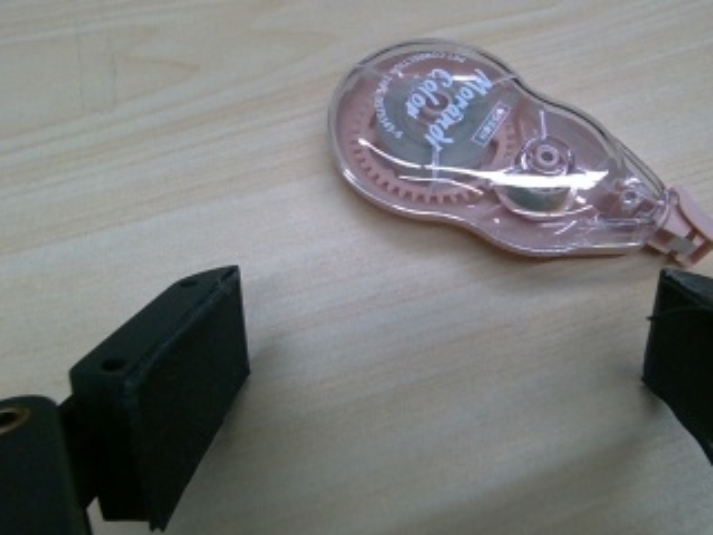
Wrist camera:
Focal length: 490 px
Prompt: The correction tape at column 500, row 161: how long?
Options: 9.3cm | 21.9cm | 14.3cm
Response: 9.3cm

Prompt: Need depth of the correction tape at column 500, row 161 from the camera.
Options: 5.9cm | 11.2cm
Response: 11.2cm

